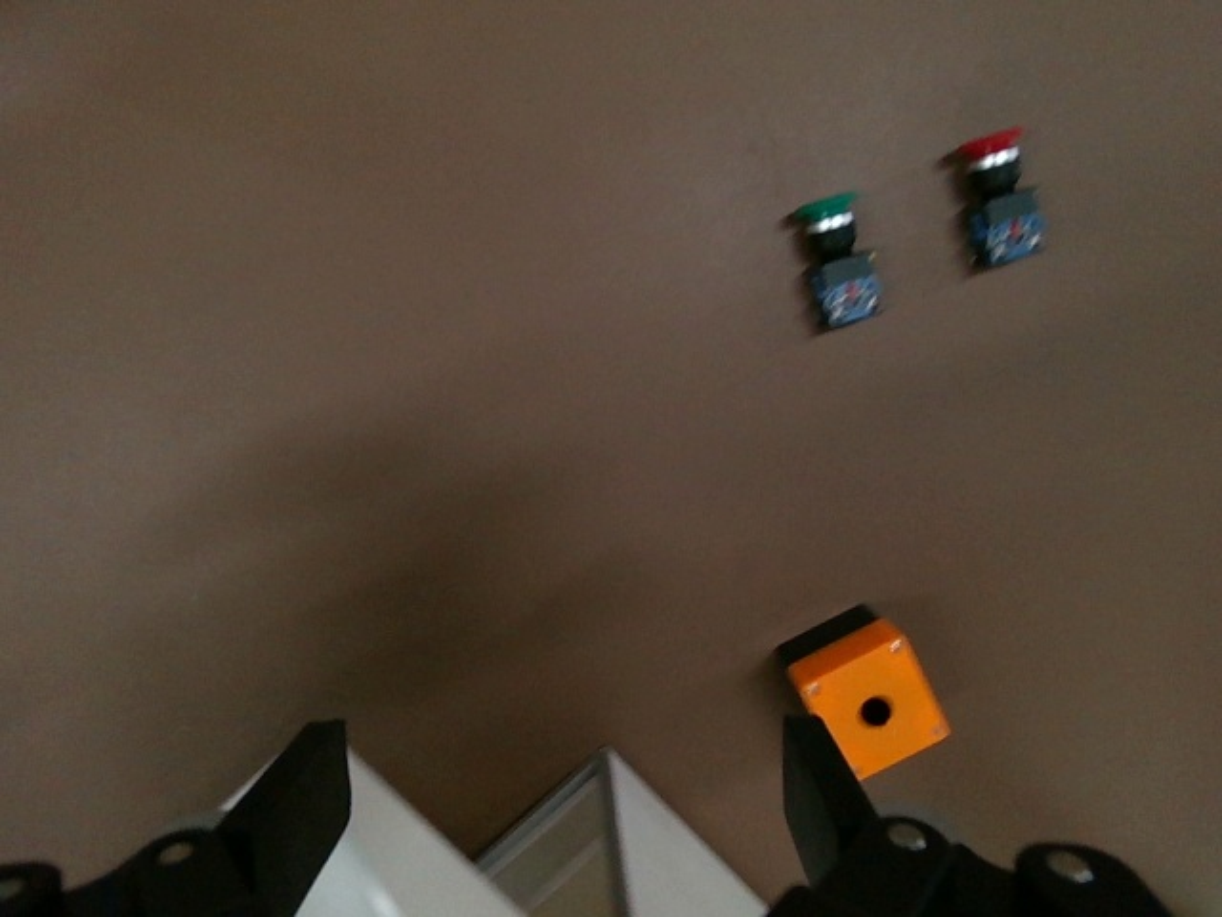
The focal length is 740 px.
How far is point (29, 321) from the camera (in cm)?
46.9
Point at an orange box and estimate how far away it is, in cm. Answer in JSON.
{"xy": [869, 692], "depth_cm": 47.0}
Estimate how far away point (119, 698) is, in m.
0.51
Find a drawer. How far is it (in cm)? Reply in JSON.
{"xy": [632, 851], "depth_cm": 42.6}
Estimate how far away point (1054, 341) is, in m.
0.50
